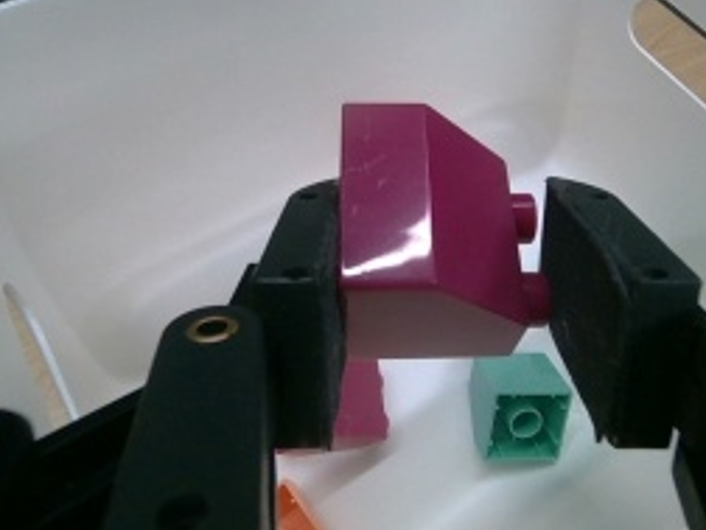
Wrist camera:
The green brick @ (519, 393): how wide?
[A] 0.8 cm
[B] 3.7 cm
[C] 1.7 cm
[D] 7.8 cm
B
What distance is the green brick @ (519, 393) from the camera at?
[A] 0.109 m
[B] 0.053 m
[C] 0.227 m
C
